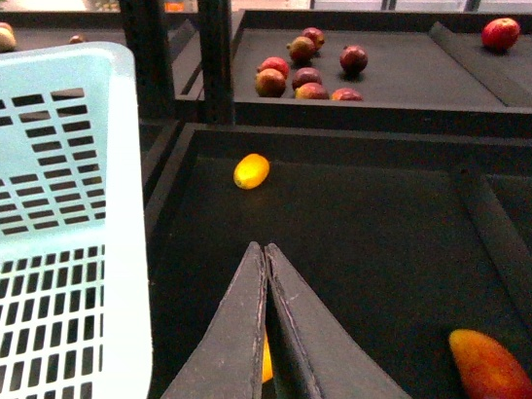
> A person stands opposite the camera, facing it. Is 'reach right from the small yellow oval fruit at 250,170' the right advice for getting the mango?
No.
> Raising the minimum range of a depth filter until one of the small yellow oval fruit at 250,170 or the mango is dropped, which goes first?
The mango.
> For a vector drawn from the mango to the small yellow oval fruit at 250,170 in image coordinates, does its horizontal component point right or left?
Left.
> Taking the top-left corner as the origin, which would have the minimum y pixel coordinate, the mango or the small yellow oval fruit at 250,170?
The small yellow oval fruit.
